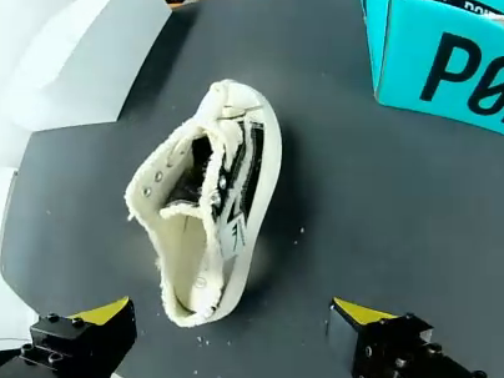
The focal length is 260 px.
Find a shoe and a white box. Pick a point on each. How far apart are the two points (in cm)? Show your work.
Shoe: at (206, 202), depth ~ 18.6 cm
White box: at (87, 48), depth ~ 29.5 cm
Gap in the image plane ~ 31.3 cm
Depth gap = 29.5 - 18.6 = 10.9 cm
Straight-line distance = sqrt(gap in the image plane**2 + depth gap**2) = sqrt(31.3**2 + 10.9**2) = 33.1 cm
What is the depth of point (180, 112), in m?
0.348
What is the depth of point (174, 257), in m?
0.248
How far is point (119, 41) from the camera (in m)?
0.347
